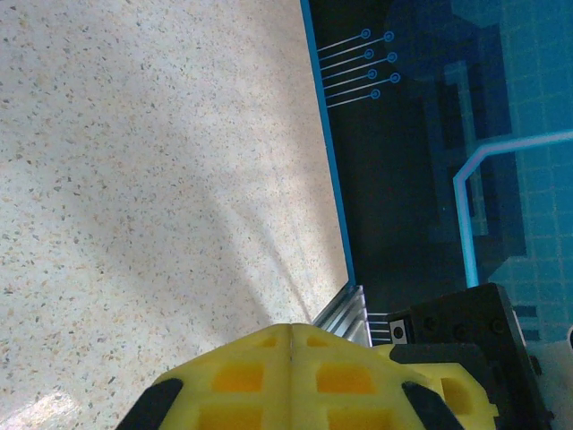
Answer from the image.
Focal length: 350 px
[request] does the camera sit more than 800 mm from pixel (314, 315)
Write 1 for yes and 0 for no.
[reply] 0
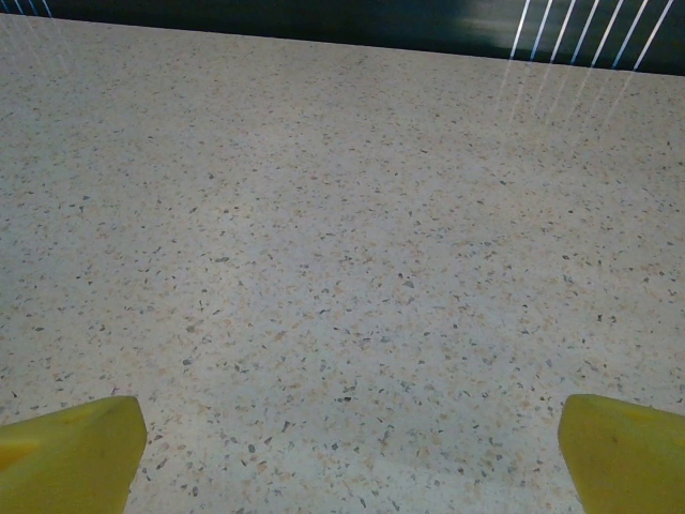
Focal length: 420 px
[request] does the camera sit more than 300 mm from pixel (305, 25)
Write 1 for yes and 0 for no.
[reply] 1
